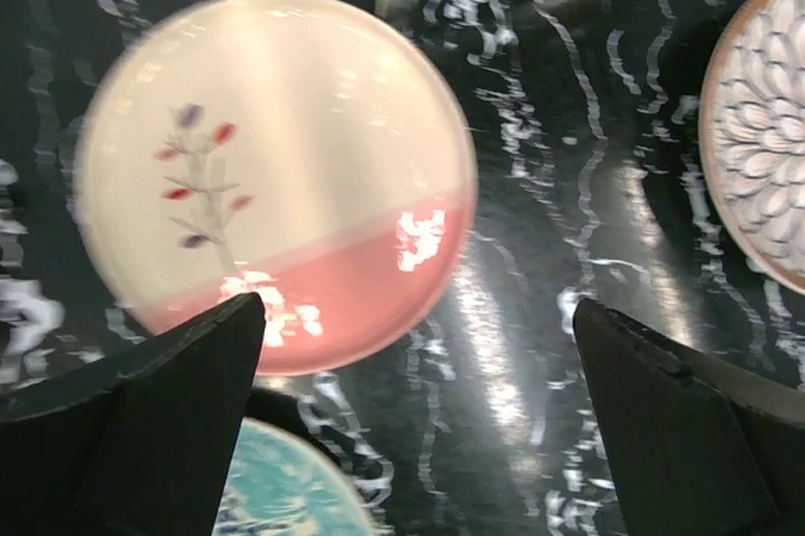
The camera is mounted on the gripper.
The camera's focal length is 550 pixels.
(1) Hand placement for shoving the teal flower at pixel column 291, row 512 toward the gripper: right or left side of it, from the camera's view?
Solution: left
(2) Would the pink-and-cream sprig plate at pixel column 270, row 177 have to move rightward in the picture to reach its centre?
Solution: yes
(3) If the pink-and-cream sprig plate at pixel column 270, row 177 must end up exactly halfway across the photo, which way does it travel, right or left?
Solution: right
